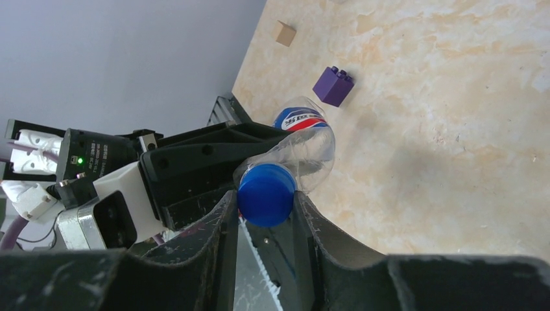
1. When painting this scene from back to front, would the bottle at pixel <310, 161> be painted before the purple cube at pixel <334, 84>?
no
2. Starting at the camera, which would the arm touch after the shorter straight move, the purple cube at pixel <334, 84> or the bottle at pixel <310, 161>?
the bottle
